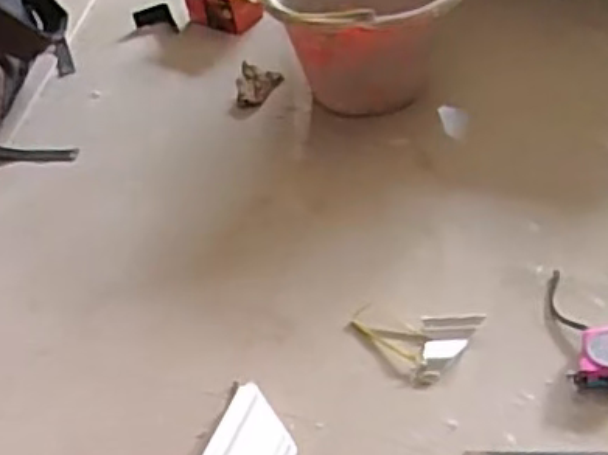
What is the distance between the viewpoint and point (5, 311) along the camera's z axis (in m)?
1.197

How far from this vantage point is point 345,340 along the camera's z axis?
1.090m

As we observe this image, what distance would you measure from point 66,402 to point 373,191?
19.98 inches

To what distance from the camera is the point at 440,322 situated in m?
1.078

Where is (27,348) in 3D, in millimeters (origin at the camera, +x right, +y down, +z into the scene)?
(-364, 159, 1160)

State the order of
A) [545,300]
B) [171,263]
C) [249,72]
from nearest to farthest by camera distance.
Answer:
[545,300] → [171,263] → [249,72]

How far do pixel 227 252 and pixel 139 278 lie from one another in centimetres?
12.6

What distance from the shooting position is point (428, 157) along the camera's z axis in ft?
4.320

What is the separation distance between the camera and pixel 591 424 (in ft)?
3.163

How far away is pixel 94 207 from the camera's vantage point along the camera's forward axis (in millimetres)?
1303

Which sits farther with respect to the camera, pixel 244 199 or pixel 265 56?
pixel 265 56

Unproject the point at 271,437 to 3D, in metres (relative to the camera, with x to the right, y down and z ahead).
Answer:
(-0.036, 0.230, 0.971)

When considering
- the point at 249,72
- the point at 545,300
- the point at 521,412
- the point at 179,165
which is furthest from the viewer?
the point at 249,72

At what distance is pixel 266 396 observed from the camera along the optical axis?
1.040m

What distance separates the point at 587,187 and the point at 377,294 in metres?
0.348

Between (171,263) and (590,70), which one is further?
(590,70)

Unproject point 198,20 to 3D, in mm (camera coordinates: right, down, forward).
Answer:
(-209, -408, 1748)

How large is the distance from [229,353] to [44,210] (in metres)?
0.395

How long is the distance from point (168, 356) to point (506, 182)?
526 mm

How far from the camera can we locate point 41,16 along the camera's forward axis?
1.666 m

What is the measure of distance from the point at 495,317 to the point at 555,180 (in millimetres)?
272

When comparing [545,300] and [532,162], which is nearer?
[545,300]

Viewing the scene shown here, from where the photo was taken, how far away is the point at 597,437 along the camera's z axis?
0.952m
